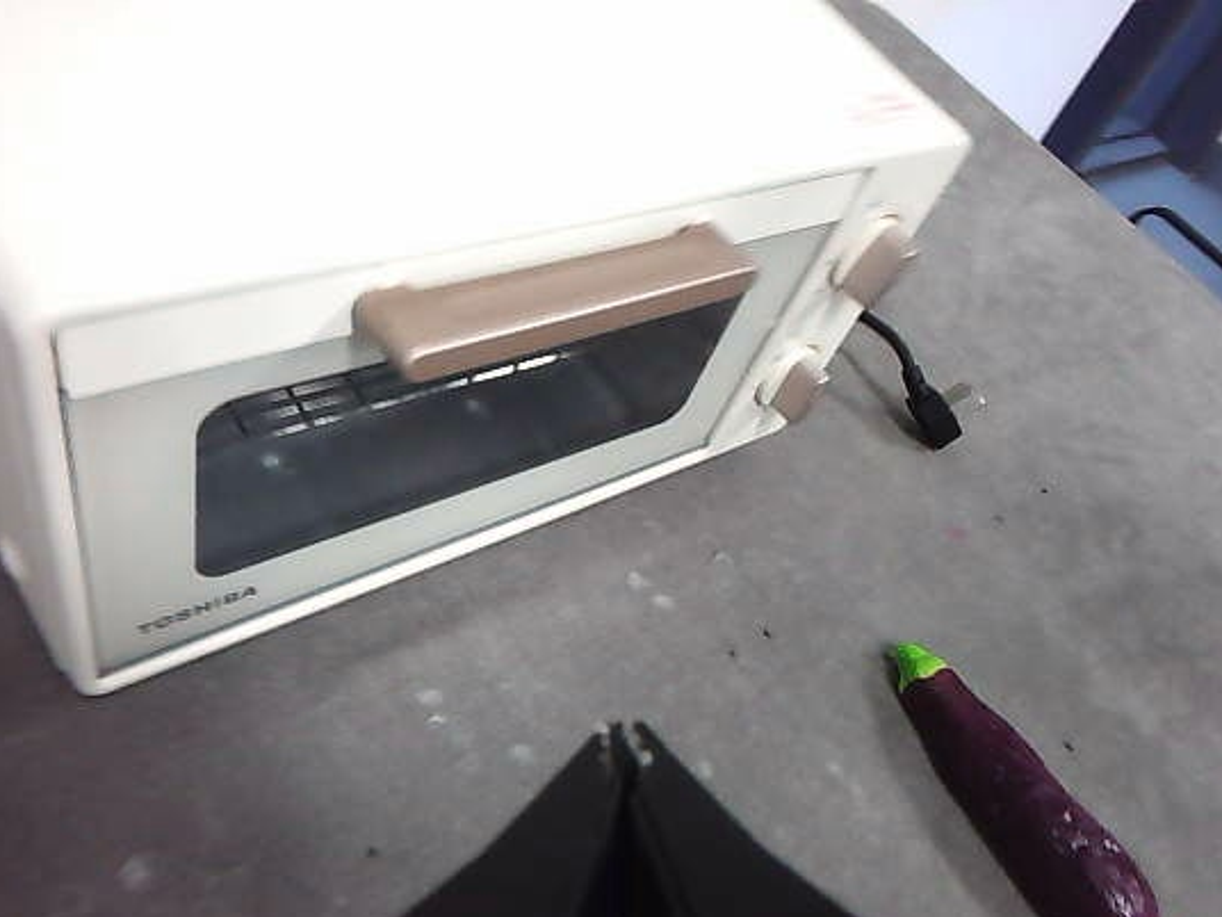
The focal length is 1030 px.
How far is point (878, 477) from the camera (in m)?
0.61
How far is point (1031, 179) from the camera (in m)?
0.92
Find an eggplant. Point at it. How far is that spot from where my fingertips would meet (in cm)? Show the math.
Where the fingertips would meet: at (631, 797), depth ≈ 12.3 cm
Eggplant: at (1054, 849), depth ≈ 45.0 cm
Ahead = object depth - fingertip depth = 45.0 - 12.3 = 32.7 cm
Right of the fingertips ≈ 18.5 cm
Down from the fingertips ≈ 10.0 cm
Straight-line distance = √(ahead² + right² + down²) = √(32.7² + 18.5² + 10.0²) = 38.9 cm
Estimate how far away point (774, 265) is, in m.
0.42
